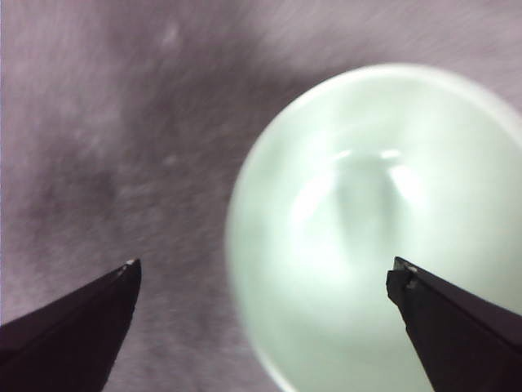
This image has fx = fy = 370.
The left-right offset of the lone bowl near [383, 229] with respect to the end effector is 6.5 centimetres to the right.
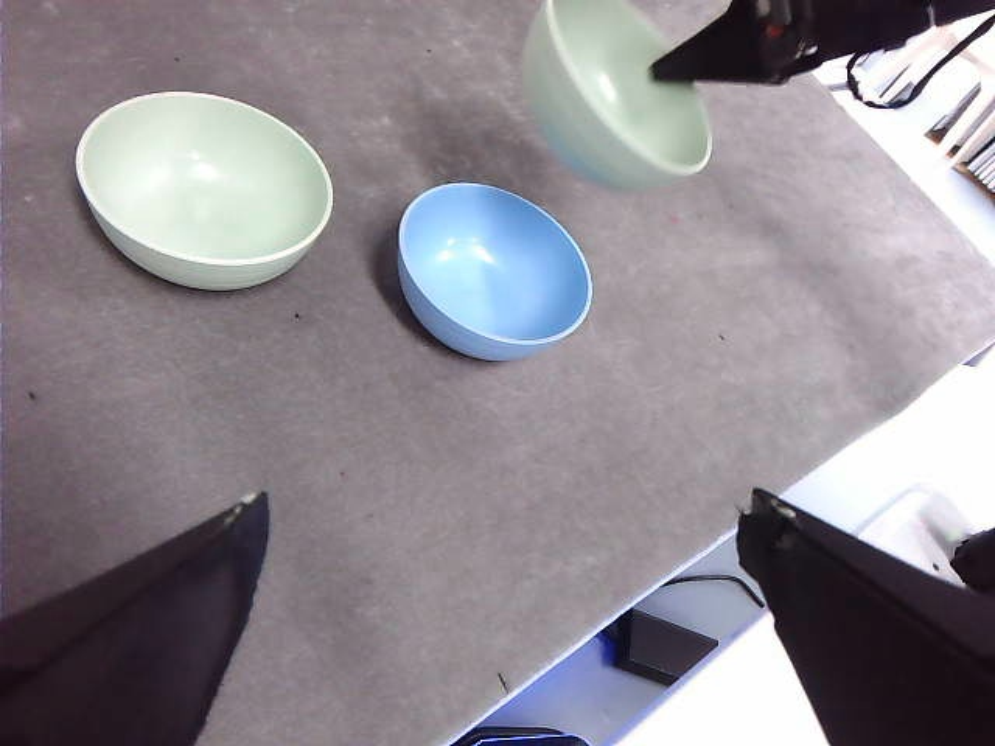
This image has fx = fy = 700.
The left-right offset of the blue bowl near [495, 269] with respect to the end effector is 1.0 centimetres to the left.
